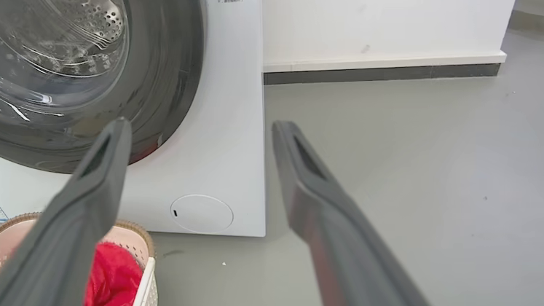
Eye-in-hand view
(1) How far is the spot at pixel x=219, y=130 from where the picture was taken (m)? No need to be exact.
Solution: 0.52 m
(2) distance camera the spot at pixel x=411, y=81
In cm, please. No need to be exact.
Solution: 116 cm
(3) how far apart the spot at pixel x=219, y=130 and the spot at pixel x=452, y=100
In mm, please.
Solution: 802 mm
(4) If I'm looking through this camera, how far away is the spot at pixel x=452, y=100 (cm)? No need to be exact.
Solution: 108 cm
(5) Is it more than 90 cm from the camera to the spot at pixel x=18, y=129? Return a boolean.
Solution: false
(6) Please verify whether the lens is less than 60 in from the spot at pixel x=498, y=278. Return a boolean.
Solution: true
